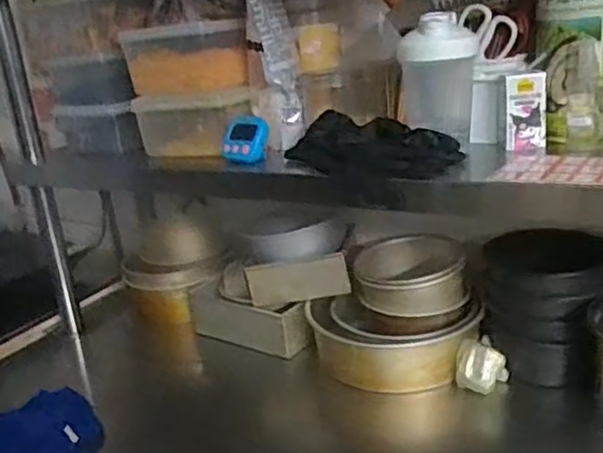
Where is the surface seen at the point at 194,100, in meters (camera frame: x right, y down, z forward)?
(-0.147, -0.173, 0.880)

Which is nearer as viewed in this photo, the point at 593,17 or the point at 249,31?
the point at 593,17

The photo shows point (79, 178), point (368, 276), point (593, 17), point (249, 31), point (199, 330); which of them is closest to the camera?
point (593, 17)

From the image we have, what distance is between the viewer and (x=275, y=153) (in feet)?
2.94

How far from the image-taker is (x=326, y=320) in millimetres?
980

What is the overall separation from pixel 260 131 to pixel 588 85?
394 mm

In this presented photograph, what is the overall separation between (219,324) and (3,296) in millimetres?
524

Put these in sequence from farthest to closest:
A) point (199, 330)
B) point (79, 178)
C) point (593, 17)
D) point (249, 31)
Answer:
point (79, 178) > point (199, 330) > point (249, 31) > point (593, 17)

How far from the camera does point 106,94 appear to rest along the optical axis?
1009mm

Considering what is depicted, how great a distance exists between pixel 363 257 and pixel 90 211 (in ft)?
2.19

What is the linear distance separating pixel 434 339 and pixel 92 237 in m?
0.81

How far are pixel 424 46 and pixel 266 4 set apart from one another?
23.7cm

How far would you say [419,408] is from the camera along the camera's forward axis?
0.90 meters

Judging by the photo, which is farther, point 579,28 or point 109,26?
point 109,26

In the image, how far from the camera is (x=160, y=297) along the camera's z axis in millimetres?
1119

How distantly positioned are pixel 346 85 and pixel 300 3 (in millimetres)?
173

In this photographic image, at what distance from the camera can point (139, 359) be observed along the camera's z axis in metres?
1.35

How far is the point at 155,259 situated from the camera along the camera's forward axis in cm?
126.8

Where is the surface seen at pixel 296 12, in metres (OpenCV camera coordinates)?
(-0.007, -0.315, 0.944)

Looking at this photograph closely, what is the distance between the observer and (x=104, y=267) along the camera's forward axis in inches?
55.15

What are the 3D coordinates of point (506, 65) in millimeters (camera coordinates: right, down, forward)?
(244, -192, 766)

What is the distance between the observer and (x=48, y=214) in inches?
42.54
